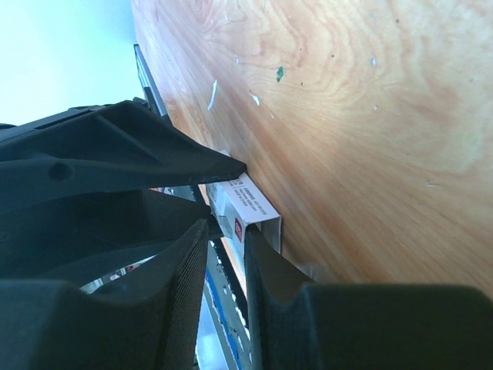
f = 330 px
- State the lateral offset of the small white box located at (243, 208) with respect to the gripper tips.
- Right 0.8 cm.
